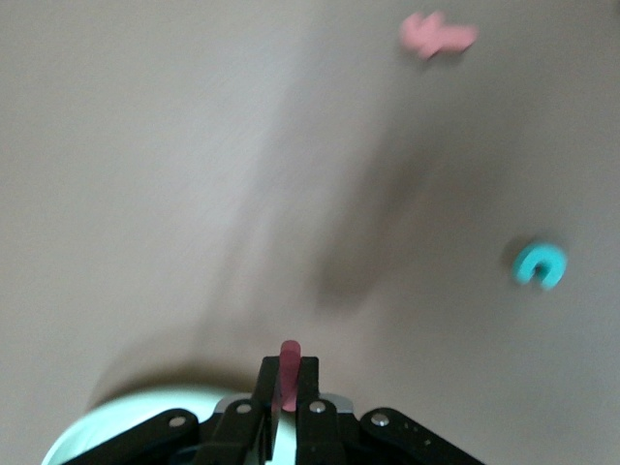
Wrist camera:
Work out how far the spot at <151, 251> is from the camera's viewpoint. 0.213 meters
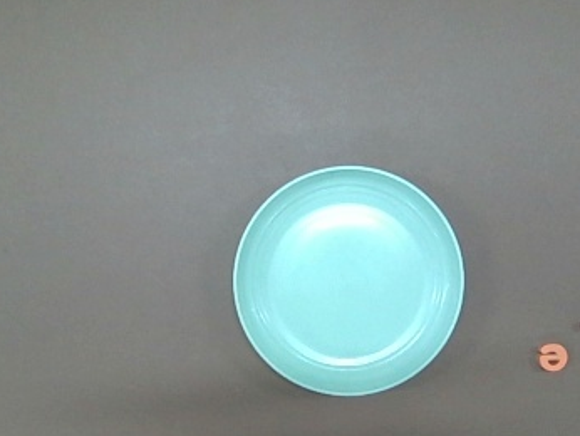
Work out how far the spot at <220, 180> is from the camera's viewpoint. 0.581 meters
